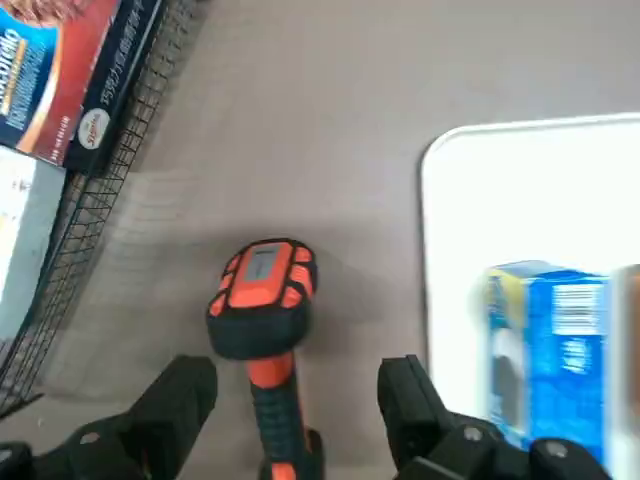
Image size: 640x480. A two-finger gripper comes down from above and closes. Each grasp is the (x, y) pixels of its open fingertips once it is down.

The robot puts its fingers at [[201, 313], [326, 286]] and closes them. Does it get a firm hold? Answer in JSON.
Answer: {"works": true}

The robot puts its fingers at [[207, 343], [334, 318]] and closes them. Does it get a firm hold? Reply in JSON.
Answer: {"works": true}

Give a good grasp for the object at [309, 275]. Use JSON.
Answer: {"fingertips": [[198, 306], [329, 306]]}

